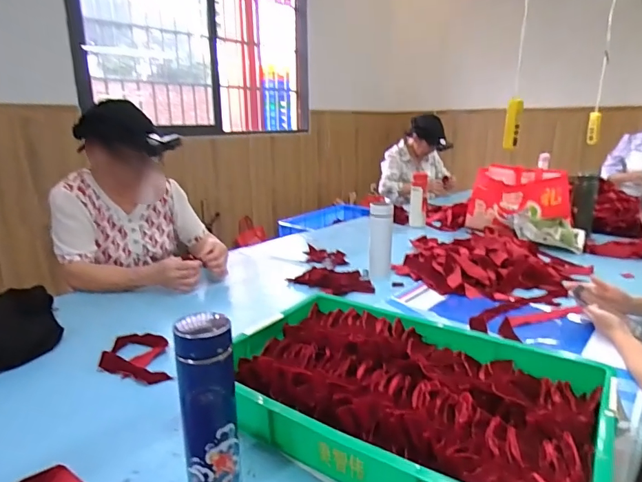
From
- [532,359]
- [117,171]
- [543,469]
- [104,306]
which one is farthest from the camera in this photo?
[117,171]

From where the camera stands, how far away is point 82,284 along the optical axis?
1.083 meters

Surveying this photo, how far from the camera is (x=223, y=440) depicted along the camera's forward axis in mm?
498

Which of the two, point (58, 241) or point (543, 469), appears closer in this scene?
point (543, 469)

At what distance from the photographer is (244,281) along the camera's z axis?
4.371 ft

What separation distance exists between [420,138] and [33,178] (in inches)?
89.85

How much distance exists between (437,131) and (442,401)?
7.699 feet

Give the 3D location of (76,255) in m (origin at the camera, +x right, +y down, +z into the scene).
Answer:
(-0.666, 0.039, 1.195)

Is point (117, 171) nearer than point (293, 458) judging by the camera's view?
No

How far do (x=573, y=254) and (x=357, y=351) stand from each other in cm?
117.1

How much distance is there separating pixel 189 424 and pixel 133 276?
0.735 m

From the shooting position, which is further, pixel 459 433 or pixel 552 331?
pixel 552 331

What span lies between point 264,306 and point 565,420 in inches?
35.60

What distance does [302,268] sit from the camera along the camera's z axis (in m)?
1.369

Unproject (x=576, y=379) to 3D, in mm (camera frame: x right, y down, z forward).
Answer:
(402, 219, 690)

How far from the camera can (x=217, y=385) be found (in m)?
0.493

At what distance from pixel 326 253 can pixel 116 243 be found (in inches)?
26.25

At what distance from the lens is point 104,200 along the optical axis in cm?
127.9

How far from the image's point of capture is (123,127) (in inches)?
48.03

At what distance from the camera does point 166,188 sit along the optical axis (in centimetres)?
140.1

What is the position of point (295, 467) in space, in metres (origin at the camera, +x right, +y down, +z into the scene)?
(-0.034, 0.304, 0.589)

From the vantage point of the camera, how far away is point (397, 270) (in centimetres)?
133.0

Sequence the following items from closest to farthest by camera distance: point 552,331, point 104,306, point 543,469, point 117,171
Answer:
point 543,469 < point 552,331 < point 104,306 < point 117,171
